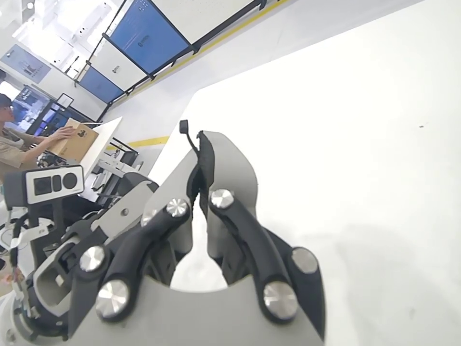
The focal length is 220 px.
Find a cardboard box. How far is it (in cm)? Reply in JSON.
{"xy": [73, 148], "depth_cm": 158.0}
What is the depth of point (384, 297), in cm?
18.6
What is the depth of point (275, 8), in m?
2.040
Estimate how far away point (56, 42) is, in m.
4.734
